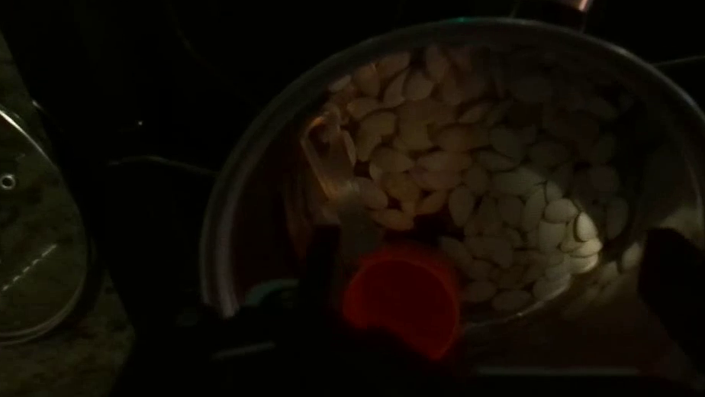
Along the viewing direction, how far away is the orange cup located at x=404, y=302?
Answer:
25.4 cm.
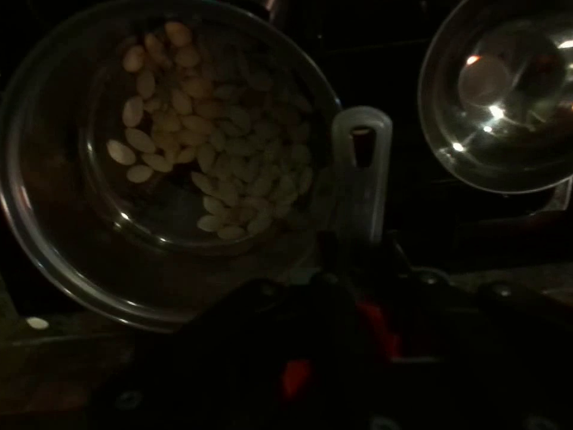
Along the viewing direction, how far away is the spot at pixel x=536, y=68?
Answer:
27.3 cm.
